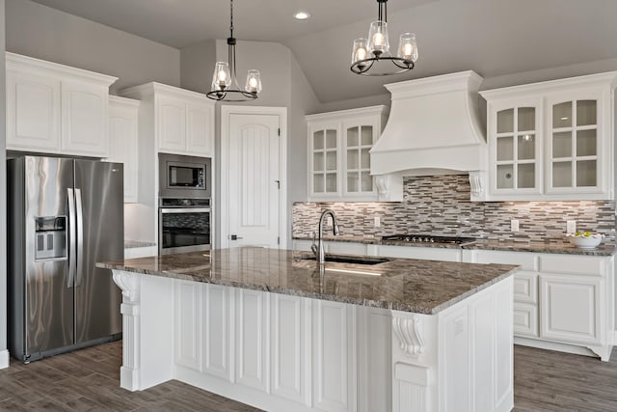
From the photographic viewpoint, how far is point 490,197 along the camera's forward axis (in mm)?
4734

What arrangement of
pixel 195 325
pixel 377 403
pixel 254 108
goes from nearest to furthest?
pixel 377 403 < pixel 195 325 < pixel 254 108

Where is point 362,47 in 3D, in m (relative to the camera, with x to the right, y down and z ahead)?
(0.31, -0.90, 2.74)

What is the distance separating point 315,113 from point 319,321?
3891 mm

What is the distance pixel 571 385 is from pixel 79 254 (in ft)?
13.2

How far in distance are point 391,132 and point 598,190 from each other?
2013mm

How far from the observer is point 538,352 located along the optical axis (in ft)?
13.7

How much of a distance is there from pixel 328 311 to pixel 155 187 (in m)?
2.86

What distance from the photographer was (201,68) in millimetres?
5688

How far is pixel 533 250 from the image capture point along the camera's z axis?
4.20 m

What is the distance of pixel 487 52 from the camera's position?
4.77 m

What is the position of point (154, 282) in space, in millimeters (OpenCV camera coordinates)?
(-1074, 532, 3344)

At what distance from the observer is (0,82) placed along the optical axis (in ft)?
12.3

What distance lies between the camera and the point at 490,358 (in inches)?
103

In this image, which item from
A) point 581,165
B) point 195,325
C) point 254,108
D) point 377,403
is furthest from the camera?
point 254,108

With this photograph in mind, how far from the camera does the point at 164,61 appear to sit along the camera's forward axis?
5766mm

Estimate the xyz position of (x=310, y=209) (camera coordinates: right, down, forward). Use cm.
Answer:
(3, 5, 619)

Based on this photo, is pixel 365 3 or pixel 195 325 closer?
pixel 195 325

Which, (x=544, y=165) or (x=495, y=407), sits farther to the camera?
(x=544, y=165)

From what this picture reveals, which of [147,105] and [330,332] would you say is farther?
[147,105]

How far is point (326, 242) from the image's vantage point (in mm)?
5441

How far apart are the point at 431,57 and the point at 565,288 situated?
263 centimetres

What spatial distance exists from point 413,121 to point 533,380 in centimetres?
270
